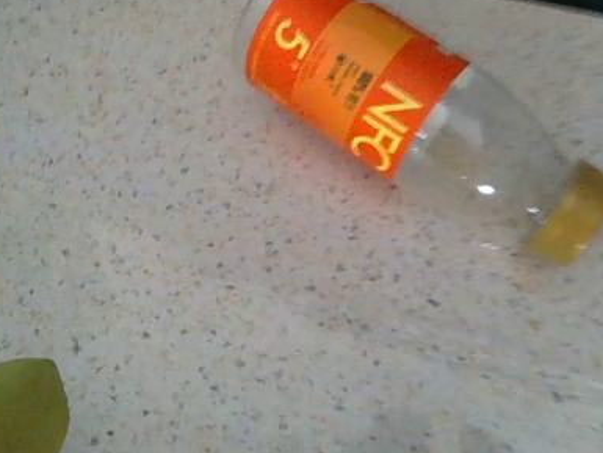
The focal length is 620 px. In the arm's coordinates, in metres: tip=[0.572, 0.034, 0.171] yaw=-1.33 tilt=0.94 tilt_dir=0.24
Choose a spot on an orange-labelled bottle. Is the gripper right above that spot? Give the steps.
Orange-labelled bottle: at (371, 91)
Where the gripper would land: (368, 442)
Offset right in the picture ≈ 0.003 m
Offset up in the picture ≈ 0.114 m
Picture right, in the arm's axes = (cos(yaw), sin(yaw)) = (cos(-1.33), sin(-1.33)) = (0.238, -0.971)
Picture up, in the arm's axes = (-sin(yaw), cos(yaw)) = (0.971, 0.238)
Move = offset right × picture right + offset up × picture up = 0.003 × (0.238, -0.971) + 0.114 × (0.971, 0.238) = (0.111, 0.024) m
Goal = tip + move = (0.572, 0.034) + (0.111, 0.024) = (0.683, 0.058) m
Distance to move = √(0.111² + 0.024²) = 0.114 m
Lined up (within 0.02 m)? 0.114 ≥ 0.02, so no
